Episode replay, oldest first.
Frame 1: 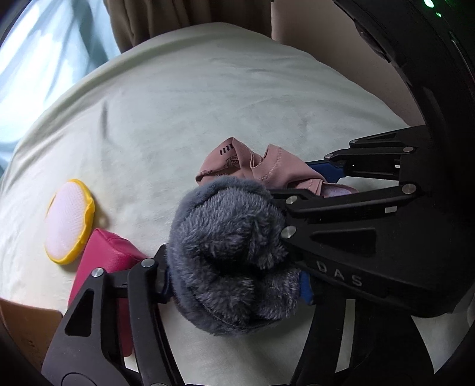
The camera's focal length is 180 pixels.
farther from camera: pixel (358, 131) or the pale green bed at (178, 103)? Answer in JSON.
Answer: {"estimate": "pale green bed at (178, 103)"}
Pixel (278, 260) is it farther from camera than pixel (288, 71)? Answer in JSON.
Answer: {"estimate": false}
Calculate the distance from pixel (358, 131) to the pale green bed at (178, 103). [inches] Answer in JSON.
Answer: {"estimate_in": 10.0}
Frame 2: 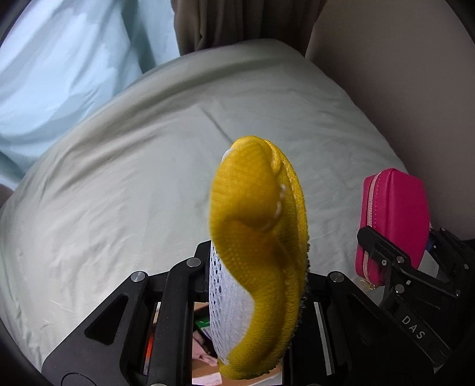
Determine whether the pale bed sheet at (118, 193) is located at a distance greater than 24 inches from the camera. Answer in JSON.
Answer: {"estimate": false}
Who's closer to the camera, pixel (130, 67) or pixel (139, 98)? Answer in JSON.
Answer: {"estimate": "pixel (139, 98)"}
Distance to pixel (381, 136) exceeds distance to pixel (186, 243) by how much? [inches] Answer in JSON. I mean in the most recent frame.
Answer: {"estimate_in": 4.1}
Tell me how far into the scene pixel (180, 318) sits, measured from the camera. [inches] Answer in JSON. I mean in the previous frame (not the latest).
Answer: {"estimate_in": 4.0}
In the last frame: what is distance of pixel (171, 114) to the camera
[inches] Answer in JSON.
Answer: {"estimate_in": 14.6}
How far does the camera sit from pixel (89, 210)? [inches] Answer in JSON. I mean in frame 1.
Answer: {"estimate_in": 5.4}
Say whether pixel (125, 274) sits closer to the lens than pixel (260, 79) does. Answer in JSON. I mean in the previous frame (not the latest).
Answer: {"estimate": true}
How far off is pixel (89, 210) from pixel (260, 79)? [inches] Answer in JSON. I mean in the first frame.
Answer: {"estimate_in": 11.8}
